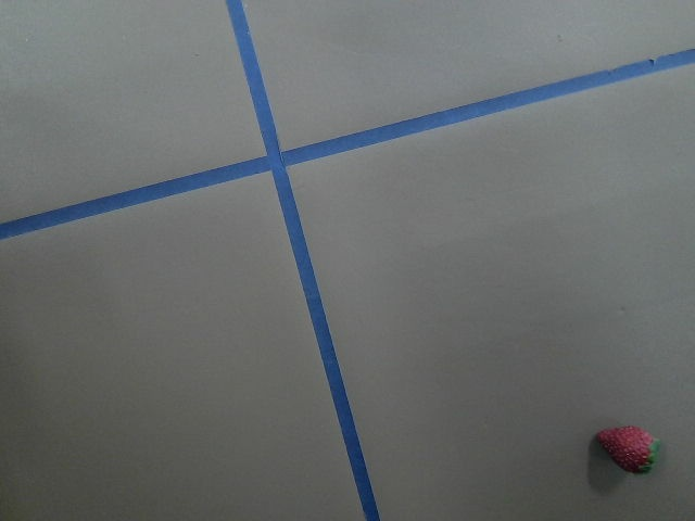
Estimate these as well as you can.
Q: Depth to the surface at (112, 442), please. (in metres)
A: roughly 0.340 metres
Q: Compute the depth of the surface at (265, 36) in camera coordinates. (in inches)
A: roughly 13.0 inches
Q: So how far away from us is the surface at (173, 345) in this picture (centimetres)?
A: roughly 33.8 centimetres
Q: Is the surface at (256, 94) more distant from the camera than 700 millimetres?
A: no
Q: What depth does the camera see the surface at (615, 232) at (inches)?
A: roughly 13.8 inches
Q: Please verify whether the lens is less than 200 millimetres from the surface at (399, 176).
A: no
